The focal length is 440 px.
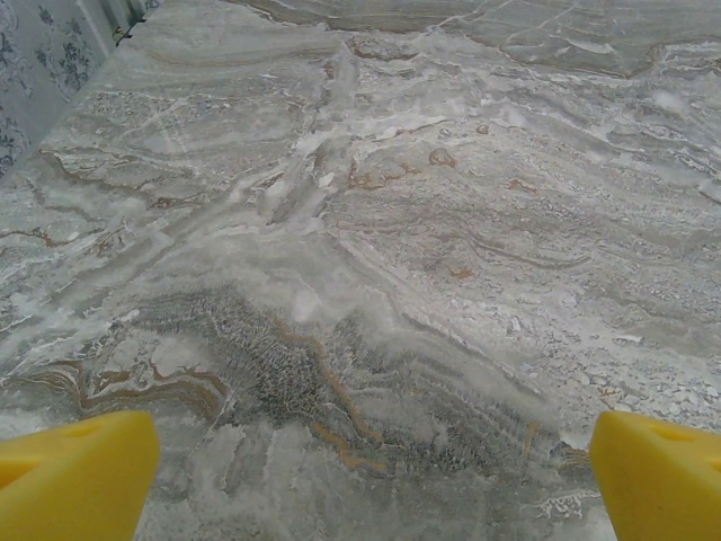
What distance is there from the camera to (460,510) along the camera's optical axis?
0.435 ft

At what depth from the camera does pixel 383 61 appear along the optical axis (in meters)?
0.292

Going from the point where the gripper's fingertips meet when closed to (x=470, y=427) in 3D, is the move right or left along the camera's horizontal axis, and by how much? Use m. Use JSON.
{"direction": "right", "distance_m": 0.036}

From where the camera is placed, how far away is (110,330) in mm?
175

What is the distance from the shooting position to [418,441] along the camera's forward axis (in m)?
0.145

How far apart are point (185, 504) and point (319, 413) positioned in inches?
1.94

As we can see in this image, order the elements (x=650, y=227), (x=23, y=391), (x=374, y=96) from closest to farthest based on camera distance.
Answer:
(x=23, y=391) → (x=650, y=227) → (x=374, y=96)

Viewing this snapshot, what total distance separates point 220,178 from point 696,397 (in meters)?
0.222

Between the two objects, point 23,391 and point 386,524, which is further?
point 23,391

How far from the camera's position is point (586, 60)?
0.283 m

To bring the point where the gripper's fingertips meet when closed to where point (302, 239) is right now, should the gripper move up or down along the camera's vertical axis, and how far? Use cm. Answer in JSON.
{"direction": "up", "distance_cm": 4.9}

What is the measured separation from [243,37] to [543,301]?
281mm

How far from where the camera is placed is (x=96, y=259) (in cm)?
19.7

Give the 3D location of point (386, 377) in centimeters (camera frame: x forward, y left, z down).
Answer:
(15.9, -1.0, 3.8)

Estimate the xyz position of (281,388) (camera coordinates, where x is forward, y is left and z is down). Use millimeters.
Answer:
(158, 28, 42)

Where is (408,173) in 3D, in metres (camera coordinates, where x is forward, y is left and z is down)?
(0.225, -0.026, -0.050)

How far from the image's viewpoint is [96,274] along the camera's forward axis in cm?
19.2

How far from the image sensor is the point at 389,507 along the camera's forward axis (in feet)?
0.438

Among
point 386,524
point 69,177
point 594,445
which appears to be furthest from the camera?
point 69,177

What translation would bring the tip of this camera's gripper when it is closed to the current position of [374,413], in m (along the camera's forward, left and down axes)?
(0.058, -0.004, 0.014)

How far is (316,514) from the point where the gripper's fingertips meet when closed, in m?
0.058

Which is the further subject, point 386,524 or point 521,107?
point 521,107

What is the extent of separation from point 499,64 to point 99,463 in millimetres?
299

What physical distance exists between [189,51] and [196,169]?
0.134m

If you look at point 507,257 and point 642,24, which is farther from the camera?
point 642,24

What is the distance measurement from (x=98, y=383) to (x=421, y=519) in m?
0.123

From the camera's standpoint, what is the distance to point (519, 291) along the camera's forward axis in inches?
7.05
